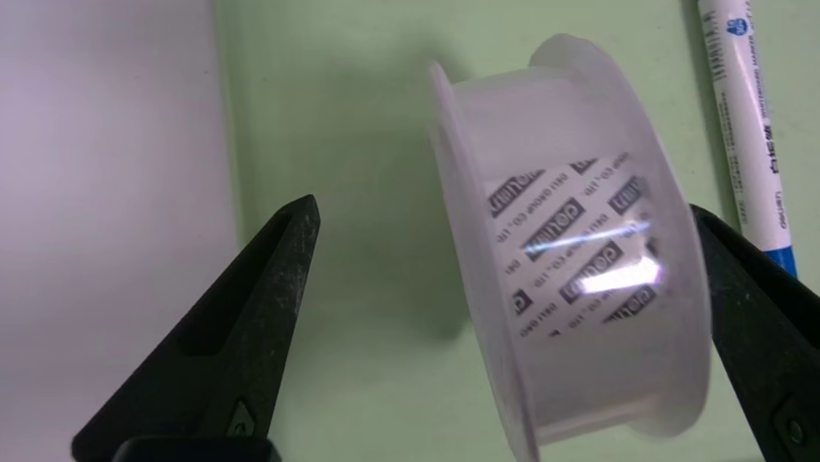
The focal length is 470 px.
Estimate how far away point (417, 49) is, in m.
0.178
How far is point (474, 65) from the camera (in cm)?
18.0
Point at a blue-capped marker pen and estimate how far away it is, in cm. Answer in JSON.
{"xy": [732, 54], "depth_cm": 17.3}
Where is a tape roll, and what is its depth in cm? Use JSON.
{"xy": [576, 239], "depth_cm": 8.1}
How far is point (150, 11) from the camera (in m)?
0.171
